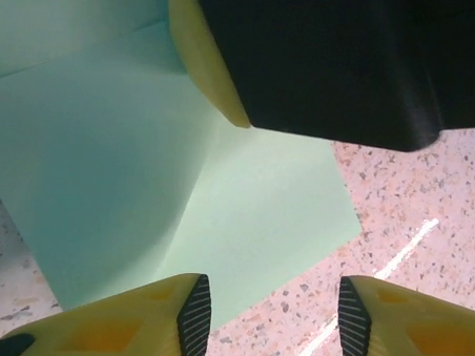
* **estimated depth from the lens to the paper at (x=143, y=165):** 11.6 centimeters
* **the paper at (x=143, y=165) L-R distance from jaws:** left by 3.7 centimeters
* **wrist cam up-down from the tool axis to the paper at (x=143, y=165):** up by 1.5 centimeters
